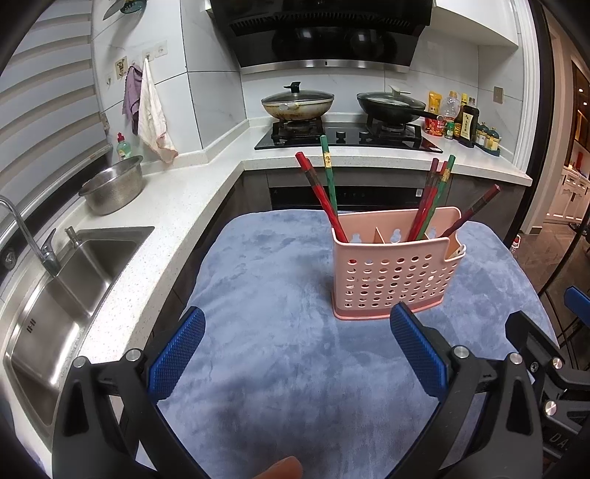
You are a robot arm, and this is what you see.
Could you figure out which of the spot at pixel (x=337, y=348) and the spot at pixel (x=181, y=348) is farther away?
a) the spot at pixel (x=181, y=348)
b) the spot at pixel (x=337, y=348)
b)
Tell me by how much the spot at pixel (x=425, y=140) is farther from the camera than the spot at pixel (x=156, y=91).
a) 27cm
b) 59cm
a)
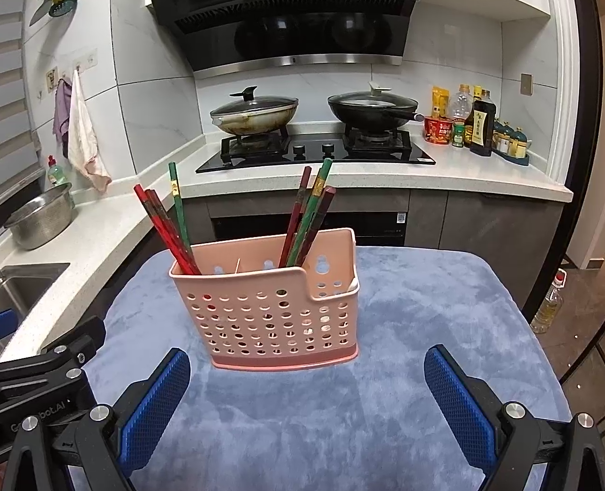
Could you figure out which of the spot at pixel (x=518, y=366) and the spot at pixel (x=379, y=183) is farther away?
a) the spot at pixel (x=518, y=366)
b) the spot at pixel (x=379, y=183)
b)
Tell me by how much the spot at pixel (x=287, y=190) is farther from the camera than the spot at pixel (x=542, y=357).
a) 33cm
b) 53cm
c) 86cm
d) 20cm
b)
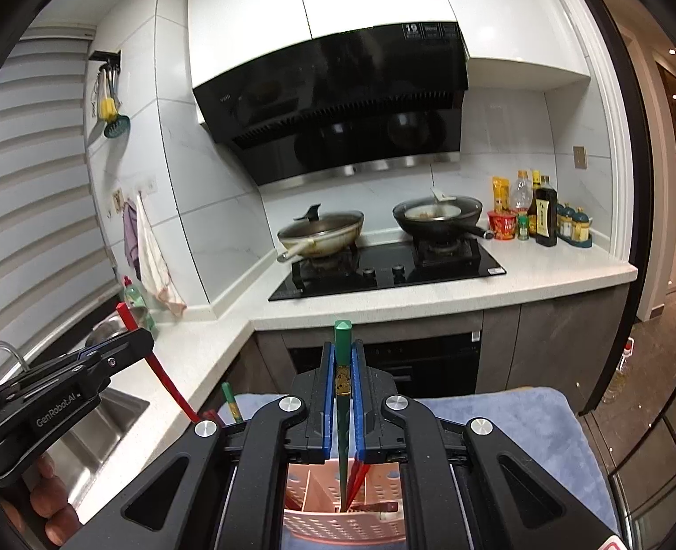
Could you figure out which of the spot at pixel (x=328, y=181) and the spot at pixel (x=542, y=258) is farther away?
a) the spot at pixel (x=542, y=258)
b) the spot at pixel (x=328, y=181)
b)
